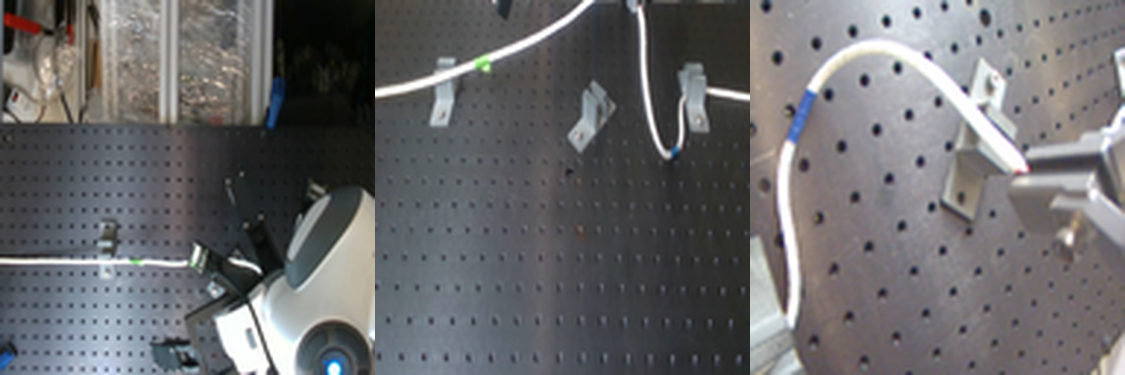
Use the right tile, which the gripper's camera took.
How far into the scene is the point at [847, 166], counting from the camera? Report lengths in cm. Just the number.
20.7

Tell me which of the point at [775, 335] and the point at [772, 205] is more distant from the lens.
point at [772, 205]

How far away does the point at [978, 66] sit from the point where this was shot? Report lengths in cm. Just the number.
25.6

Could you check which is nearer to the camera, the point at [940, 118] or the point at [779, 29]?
point at [779, 29]

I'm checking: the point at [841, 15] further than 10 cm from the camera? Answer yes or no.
yes

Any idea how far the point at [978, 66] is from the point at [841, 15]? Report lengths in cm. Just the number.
10.3

